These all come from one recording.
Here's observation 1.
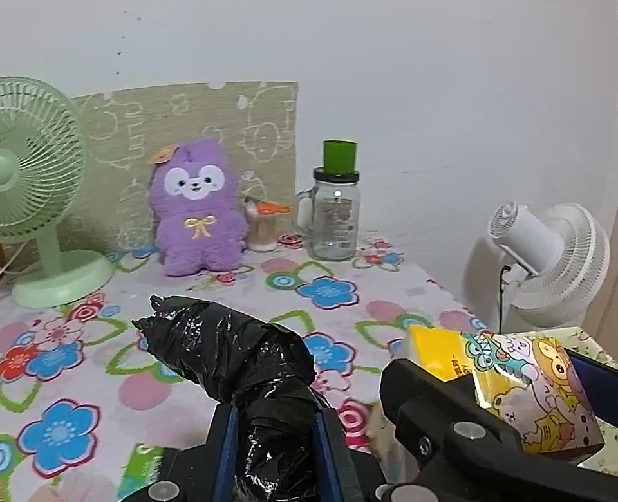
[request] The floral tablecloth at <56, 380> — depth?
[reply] 335mm
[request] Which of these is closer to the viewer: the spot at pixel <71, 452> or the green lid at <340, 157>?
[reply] the spot at pixel <71, 452>
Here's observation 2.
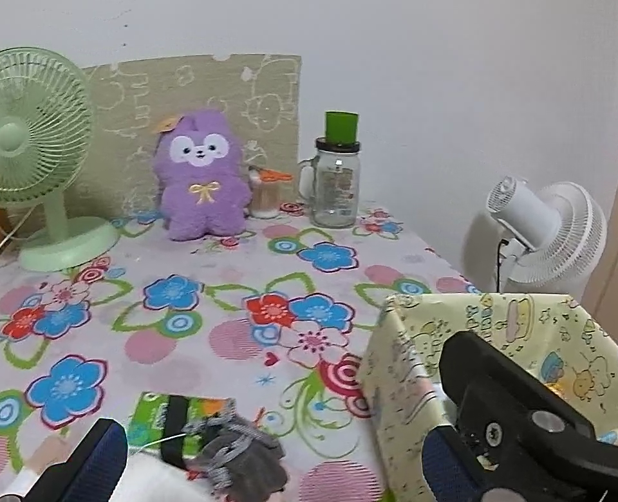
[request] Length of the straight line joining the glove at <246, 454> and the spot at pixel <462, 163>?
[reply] 817mm
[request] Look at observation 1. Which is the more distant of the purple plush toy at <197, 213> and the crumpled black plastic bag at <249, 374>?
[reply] the purple plush toy
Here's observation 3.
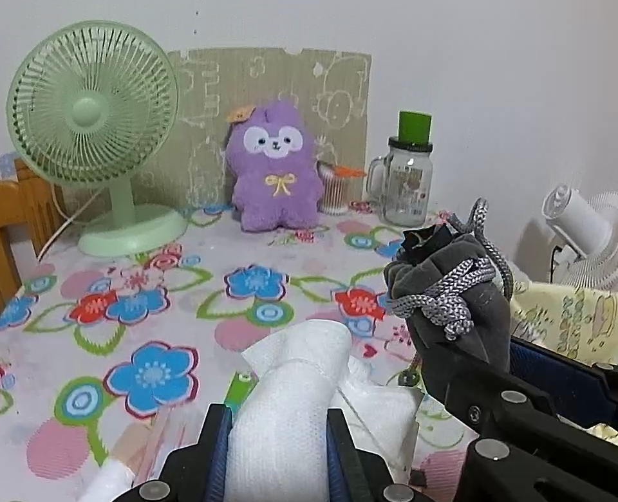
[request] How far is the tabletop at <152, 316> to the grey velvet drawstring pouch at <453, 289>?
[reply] 342mm
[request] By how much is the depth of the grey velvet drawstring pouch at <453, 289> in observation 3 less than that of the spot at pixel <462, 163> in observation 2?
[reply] 723mm
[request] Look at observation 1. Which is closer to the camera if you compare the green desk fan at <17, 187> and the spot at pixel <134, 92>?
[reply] the green desk fan at <17, 187>
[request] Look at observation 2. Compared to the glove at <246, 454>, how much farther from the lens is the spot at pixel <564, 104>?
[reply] 649mm
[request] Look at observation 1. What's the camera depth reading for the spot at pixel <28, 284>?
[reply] 489mm
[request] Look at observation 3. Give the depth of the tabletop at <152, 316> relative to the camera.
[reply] 388mm
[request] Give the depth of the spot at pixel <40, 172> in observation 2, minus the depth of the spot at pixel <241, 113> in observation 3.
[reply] -215mm
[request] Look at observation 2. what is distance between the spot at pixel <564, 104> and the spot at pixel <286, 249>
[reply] 880mm
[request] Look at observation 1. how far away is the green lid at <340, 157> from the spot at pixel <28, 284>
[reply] 511mm
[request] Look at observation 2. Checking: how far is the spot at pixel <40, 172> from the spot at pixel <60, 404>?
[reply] 296mm
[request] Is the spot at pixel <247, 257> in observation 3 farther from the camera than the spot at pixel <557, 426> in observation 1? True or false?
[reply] true
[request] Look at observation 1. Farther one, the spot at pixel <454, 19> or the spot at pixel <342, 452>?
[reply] the spot at pixel <454, 19>
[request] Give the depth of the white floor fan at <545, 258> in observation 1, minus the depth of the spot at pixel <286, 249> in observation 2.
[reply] 160mm
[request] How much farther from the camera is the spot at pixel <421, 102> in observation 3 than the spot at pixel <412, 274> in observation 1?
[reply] 105mm
